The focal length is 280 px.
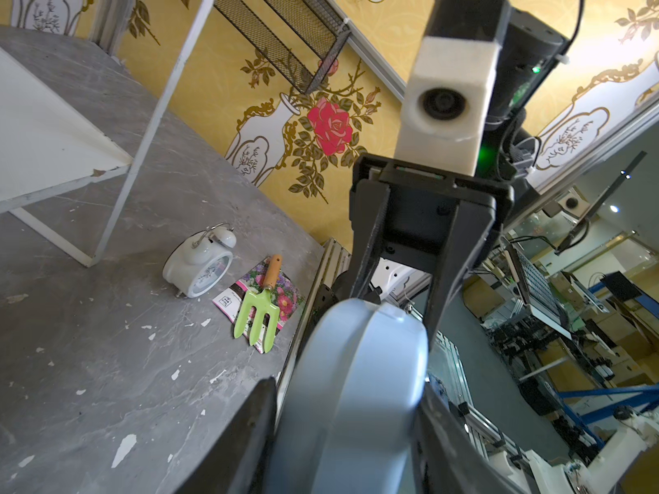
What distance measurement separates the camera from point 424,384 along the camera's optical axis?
8.9 centimetres

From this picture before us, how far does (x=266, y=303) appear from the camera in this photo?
0.502 m

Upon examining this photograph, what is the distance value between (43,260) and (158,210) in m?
0.172

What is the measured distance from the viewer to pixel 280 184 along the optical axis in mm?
791

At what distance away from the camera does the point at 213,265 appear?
0.388 meters

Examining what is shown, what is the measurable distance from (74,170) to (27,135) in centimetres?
3.9

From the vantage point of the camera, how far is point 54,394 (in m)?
0.270

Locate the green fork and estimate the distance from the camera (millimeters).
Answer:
[259,308], 484 millimeters

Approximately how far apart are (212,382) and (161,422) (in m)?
0.068

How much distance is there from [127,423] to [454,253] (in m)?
0.348

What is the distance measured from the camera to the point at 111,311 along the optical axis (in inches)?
13.42

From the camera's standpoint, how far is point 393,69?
60.4cm

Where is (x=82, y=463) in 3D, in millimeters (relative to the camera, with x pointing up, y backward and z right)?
(-179, -256, -218)

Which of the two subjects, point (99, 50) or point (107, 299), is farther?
point (99, 50)

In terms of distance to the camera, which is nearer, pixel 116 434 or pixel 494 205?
pixel 494 205

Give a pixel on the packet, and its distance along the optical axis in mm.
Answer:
(288, 295), 558 mm

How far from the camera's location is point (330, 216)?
0.808 m

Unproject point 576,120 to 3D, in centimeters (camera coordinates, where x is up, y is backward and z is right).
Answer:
(27.5, -60.9, 56.8)

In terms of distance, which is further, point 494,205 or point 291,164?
point 291,164
